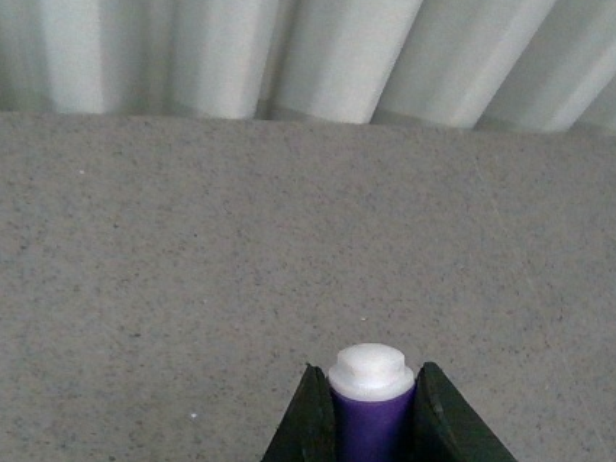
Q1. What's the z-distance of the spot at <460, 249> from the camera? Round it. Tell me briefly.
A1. The spot at <460, 249> appears at a camera distance of 49 centimeters.

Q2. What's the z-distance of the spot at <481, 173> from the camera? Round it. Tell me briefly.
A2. The spot at <481, 173> appears at a camera distance of 56 centimeters.

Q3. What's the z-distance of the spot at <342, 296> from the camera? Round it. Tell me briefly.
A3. The spot at <342, 296> appears at a camera distance of 43 centimeters.

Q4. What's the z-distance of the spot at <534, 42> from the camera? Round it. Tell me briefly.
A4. The spot at <534, 42> appears at a camera distance of 54 centimeters.

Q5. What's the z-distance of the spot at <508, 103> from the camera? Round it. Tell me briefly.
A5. The spot at <508, 103> appears at a camera distance of 59 centimeters.

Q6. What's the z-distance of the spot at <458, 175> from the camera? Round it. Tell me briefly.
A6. The spot at <458, 175> appears at a camera distance of 55 centimeters.

